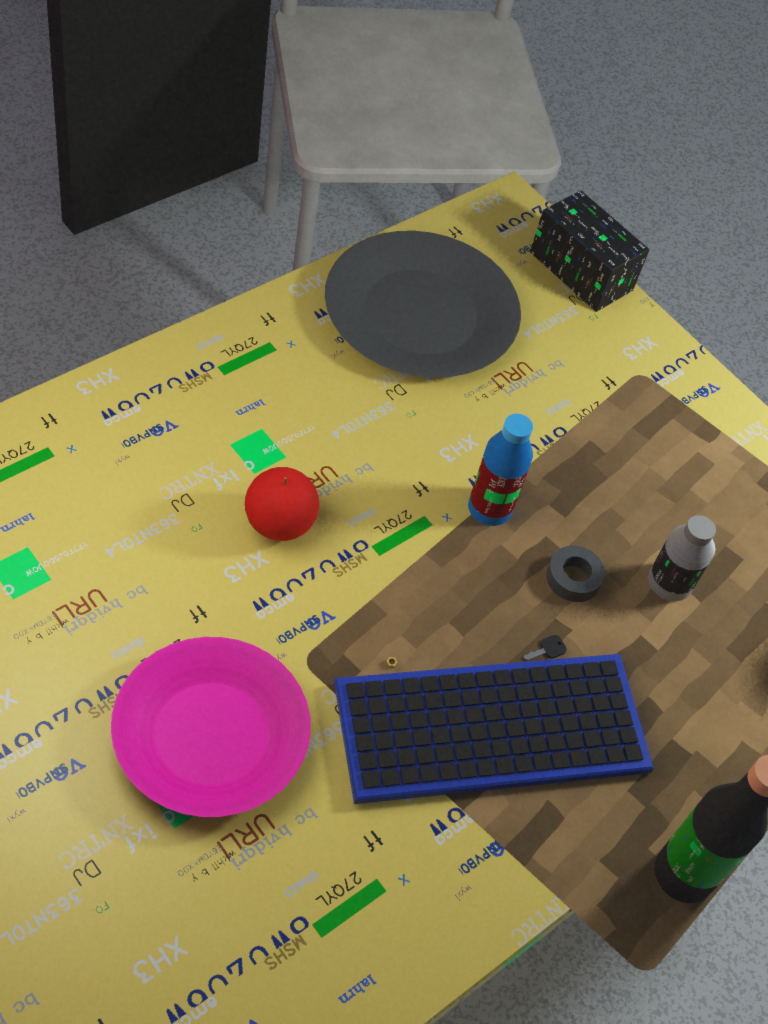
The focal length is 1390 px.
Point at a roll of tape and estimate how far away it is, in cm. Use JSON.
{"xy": [569, 585], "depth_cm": 147.9}
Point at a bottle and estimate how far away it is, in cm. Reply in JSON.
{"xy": [502, 472], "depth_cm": 145.5}
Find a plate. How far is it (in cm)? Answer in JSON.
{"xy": [210, 726], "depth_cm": 134.6}
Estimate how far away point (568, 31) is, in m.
3.23
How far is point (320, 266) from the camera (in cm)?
172.4
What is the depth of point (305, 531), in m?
1.46
